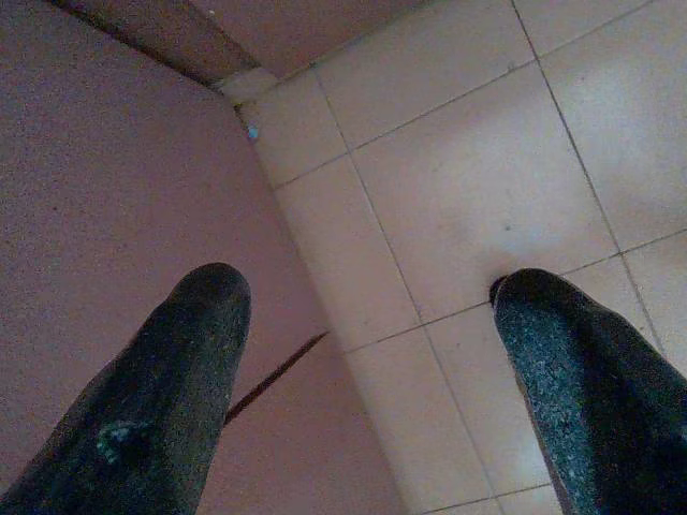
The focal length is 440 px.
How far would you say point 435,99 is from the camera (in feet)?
2.12

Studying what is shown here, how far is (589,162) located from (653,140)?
0.08 m

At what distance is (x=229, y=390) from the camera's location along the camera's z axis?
0.293 ft

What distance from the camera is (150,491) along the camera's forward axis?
60 millimetres

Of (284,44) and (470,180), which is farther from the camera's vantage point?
(470,180)

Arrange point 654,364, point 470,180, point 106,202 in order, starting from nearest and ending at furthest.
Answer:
1. point 654,364
2. point 106,202
3. point 470,180

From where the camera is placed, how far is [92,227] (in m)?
0.36

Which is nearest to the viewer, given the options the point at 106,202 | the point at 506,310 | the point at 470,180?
the point at 506,310

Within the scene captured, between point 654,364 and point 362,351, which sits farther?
point 362,351

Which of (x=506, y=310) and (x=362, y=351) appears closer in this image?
(x=506, y=310)

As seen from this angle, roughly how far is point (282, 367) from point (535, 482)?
45.7cm

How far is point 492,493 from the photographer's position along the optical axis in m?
0.71

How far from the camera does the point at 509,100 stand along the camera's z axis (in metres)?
0.62

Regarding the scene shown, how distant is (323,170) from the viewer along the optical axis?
0.71 metres

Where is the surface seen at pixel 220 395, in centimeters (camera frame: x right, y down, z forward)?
(-2.4, 2.6, 8.2)

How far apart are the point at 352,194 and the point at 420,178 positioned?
0.370ft

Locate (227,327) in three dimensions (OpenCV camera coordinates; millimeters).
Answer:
(-23, 13, 84)

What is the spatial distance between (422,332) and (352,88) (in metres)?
0.41

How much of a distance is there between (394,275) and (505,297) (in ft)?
1.97

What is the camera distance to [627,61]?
579 mm

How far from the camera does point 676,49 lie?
0.56 metres

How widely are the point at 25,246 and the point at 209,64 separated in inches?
16.46

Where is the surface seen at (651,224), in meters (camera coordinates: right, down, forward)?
(0.436, -0.051, 0.599)
